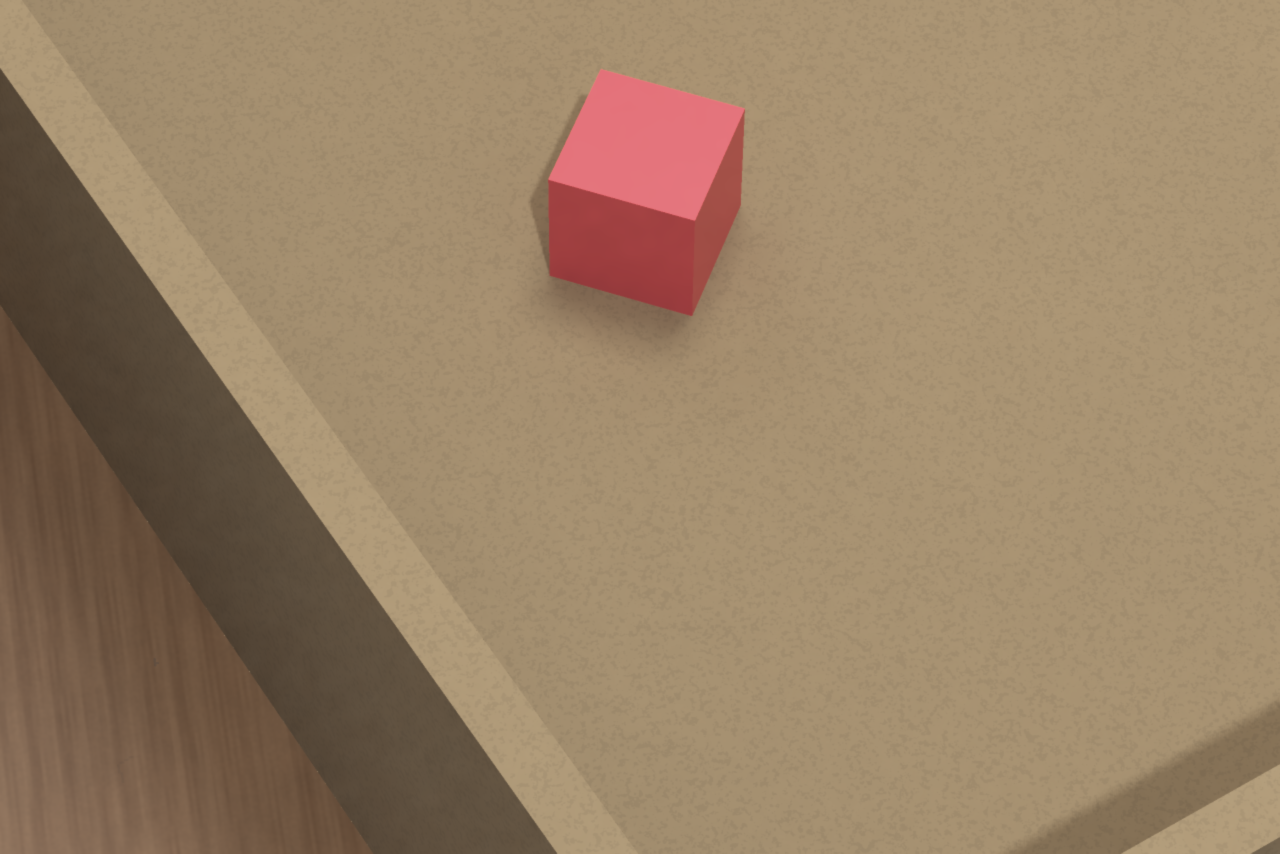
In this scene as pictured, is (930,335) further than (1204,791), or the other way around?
(930,335)

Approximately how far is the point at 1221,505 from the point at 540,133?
12.8 centimetres

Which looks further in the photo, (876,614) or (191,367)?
(876,614)

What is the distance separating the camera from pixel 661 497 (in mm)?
646

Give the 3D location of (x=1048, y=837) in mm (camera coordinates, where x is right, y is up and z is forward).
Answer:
(59, -59, 611)

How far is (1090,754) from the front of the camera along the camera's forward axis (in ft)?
2.033

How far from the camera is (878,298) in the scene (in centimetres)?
66.9

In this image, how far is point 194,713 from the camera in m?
0.626

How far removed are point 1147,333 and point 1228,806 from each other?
0.149 meters

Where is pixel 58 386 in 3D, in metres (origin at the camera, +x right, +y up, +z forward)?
(-0.090, 0.006, 0.660)

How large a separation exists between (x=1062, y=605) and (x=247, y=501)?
0.421 feet

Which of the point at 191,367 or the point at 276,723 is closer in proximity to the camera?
the point at 191,367

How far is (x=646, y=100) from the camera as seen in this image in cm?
66.2

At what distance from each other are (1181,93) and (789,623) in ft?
0.406

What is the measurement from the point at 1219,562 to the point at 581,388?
4.00 inches

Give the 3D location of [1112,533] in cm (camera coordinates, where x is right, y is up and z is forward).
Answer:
(7.2, -1.6, 64.3)

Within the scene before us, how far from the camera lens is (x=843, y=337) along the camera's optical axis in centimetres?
66.5

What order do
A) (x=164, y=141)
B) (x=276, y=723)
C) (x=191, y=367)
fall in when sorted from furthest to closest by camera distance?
(x=164, y=141) → (x=276, y=723) → (x=191, y=367)

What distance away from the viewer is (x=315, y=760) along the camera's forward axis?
0.618 metres

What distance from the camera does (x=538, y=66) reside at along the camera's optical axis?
27.45 inches

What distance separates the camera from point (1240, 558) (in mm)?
640

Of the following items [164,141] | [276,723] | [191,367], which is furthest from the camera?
[164,141]

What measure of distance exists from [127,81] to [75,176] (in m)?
0.107
